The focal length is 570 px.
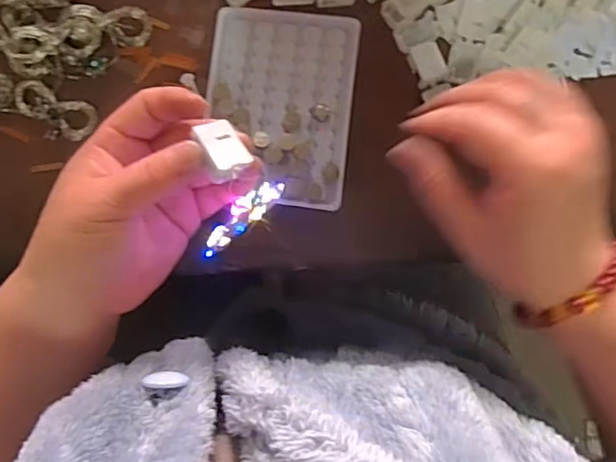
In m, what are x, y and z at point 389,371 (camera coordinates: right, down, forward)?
(0.038, 0.070, 0.291)

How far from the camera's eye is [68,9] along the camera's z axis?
36.8 centimetres

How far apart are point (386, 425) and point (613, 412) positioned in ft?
0.437

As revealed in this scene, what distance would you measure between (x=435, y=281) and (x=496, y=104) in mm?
201

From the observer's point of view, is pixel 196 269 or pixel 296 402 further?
pixel 196 269

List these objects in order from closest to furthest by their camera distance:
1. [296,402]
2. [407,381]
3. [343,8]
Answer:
[296,402], [407,381], [343,8]

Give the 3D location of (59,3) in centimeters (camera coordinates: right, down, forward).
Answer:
(-16.8, -15.3, 37.0)

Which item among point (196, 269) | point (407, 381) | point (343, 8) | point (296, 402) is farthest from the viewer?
point (343, 8)

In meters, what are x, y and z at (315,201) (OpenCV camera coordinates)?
(0.002, -0.019, 0.373)

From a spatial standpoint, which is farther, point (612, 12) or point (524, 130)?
point (612, 12)

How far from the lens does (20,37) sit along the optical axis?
0.357 metres

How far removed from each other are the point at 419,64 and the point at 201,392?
251 mm

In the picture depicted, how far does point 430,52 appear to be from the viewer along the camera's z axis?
0.381 metres

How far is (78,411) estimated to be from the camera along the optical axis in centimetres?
24.3

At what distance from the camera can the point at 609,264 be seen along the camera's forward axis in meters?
0.304

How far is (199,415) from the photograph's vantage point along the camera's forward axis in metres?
0.245

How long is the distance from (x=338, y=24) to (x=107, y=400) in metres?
0.277

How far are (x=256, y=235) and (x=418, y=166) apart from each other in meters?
0.117

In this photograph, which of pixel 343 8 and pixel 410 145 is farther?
pixel 343 8

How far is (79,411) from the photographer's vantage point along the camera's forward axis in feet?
0.797

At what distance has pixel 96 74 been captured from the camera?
365 mm

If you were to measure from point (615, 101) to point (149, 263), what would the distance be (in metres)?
0.318

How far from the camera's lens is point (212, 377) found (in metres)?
0.273
